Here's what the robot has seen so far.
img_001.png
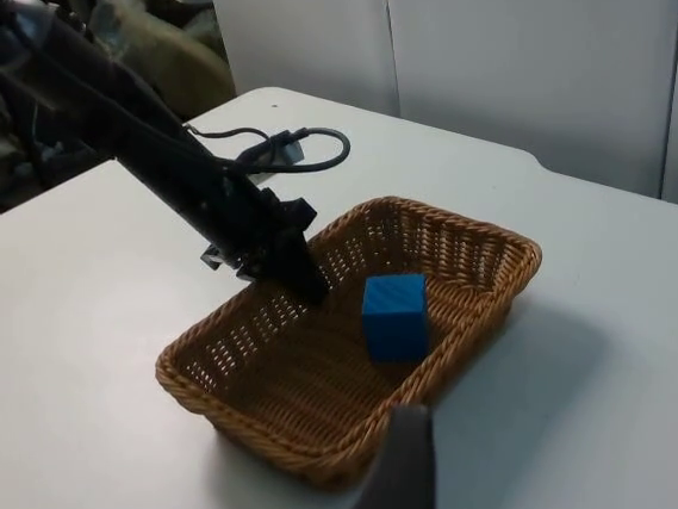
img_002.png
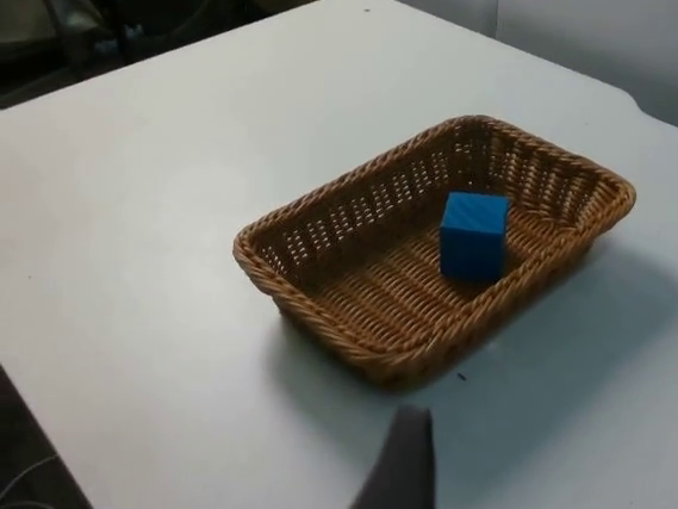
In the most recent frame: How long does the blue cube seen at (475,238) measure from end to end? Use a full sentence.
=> At full length, the blue cube seen at (475,238) measures close to 2.9 inches.
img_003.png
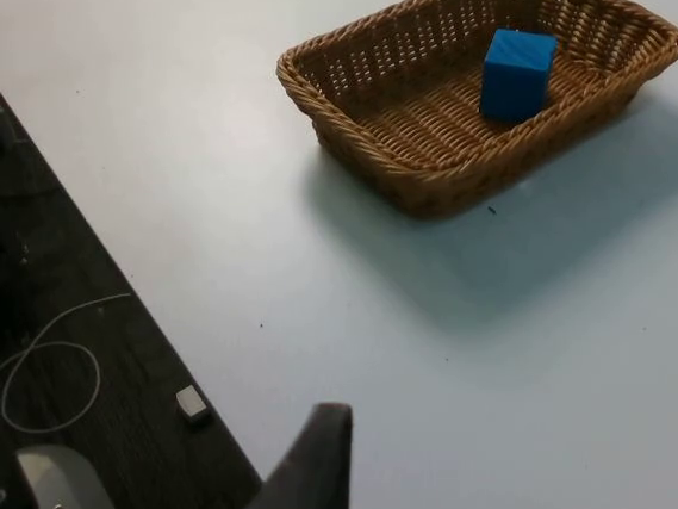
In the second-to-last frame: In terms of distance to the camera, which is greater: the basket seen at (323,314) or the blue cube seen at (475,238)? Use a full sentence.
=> For the basket seen at (323,314) versus the blue cube seen at (475,238), the deeper object is the blue cube.
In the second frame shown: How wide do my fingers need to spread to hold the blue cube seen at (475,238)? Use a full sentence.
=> The blue cube seen at (475,238) has a width of 2.0 inches.
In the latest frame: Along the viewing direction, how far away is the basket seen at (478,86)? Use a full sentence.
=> Relative to the camera, the basket seen at (478,86) sits at a depth of 25.3 inches.
